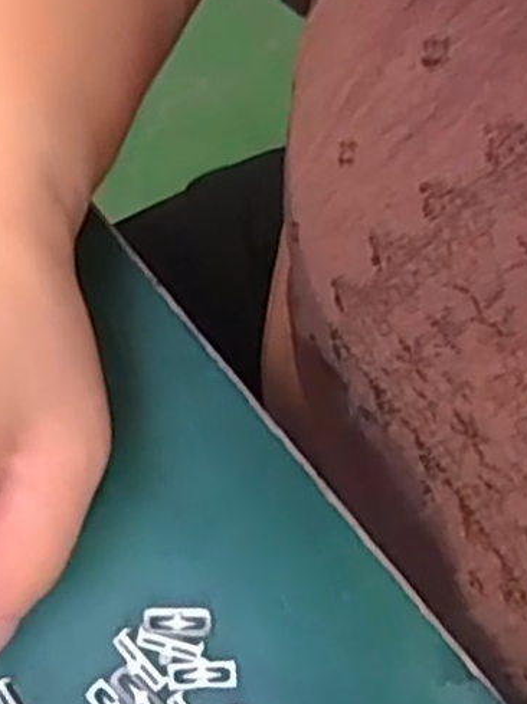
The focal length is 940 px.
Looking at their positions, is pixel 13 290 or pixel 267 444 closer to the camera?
pixel 13 290

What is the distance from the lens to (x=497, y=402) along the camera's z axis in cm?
22.0

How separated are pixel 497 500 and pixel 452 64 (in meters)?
0.100

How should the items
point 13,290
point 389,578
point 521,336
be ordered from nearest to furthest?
point 13,290, point 521,336, point 389,578

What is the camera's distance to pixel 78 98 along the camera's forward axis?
9.17 inches

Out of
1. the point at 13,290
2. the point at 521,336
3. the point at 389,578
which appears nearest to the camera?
the point at 13,290

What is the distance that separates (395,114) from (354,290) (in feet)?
0.146

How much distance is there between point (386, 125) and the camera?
0.226 m

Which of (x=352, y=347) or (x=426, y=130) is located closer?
(x=426, y=130)

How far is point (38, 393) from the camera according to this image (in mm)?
192

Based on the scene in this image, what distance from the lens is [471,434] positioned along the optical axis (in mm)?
228

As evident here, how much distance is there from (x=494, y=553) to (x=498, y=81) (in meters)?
0.111

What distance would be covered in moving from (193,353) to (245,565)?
58mm

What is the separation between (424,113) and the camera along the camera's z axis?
0.716ft

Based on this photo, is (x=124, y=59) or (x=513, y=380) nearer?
(x=513, y=380)

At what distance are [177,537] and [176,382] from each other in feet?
0.137

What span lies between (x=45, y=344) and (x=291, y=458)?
0.081 metres

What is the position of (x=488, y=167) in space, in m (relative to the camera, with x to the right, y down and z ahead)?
(0.048, -0.040, 0.211)

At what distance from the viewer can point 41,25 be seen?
0.785 ft

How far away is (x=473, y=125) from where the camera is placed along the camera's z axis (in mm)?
212

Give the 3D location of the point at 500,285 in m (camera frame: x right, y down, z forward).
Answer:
(0.051, -0.014, 0.215)

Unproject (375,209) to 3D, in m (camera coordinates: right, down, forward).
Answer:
(0.026, -0.034, 0.232)

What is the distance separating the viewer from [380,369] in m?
0.247
